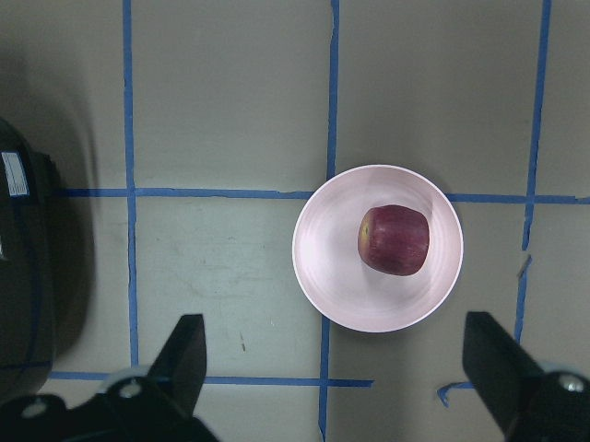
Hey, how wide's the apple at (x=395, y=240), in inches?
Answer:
3.1in
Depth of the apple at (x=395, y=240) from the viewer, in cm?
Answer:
43.7cm
